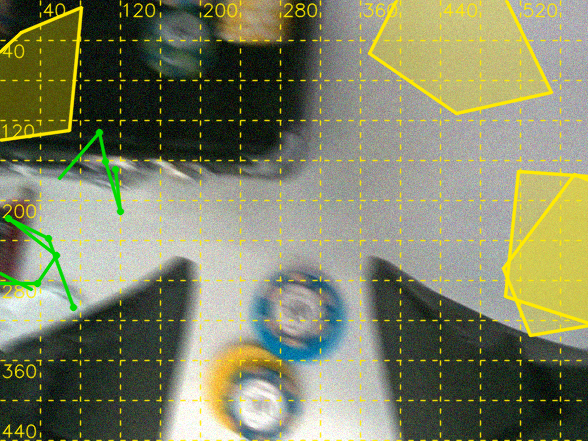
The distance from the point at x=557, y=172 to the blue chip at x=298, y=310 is 6.3 inches.
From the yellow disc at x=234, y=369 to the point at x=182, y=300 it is 4.3 inches.
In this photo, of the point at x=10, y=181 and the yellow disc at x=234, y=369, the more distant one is the point at x=10, y=181.
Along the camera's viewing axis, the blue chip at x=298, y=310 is 8.7 inches out.
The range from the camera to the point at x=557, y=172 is 8.5 inches.
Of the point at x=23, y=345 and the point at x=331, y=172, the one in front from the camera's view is the point at x=23, y=345.
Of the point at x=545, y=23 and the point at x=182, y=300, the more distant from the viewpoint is the point at x=545, y=23.
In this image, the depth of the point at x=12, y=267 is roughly 10.0 inches.
